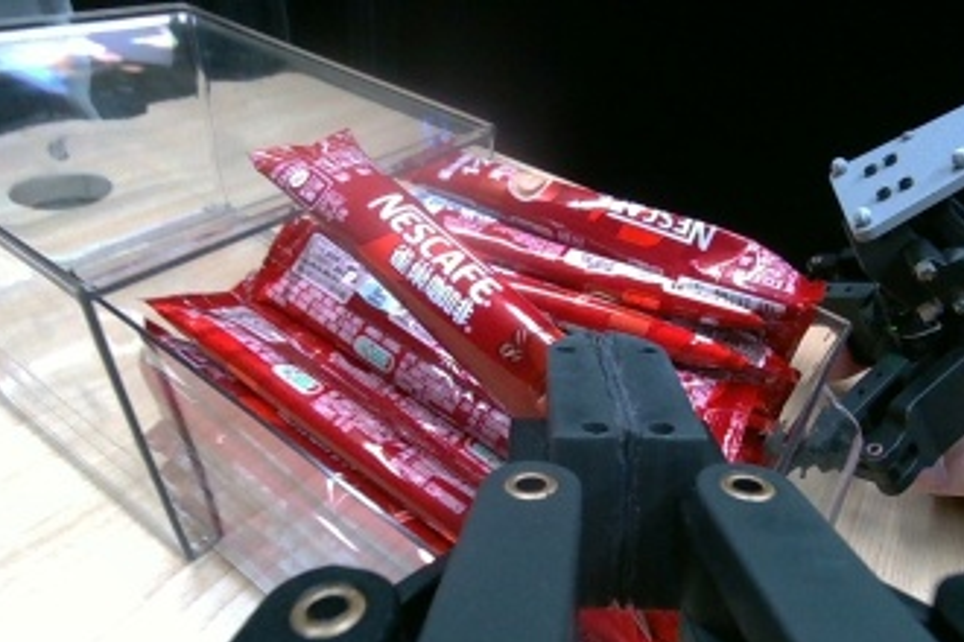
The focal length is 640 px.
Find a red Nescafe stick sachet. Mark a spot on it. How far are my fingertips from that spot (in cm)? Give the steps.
Where the fingertips would meet: pixel (591, 392), depth ≈ 11.4 cm
Red Nescafe stick sachet: pixel (498, 334), depth ≈ 11.0 cm
Forward = object depth - fingertip depth = 11.0 - 11.4 = -0.4 cm
Right of the fingertips ≈ -1.6 cm
Down from the fingertips ≈ -1.0 cm
Distance = √(forward² + right² + down²) = √((-0.4)² + (-1.6)² + (-1.0)²) = 1.9 cm
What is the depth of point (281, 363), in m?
0.151
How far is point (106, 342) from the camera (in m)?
0.148
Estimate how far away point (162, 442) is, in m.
0.171
